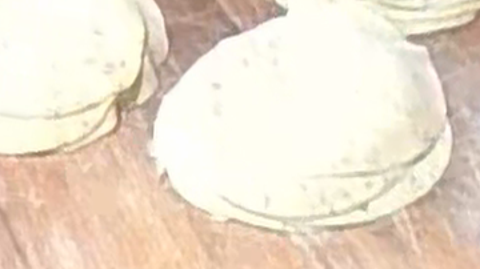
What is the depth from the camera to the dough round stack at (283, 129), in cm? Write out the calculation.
Edges: (152, 126), (451, 126)
Real size parallel to the image plane ≈ 18.1 cm
Size in pixels = 451 - 152 = 299 px
Focal length ≈ 1060 px
Depth = focal length * real size / size in pixels = 1060 * 18.1 / 299 = 64.2 cm
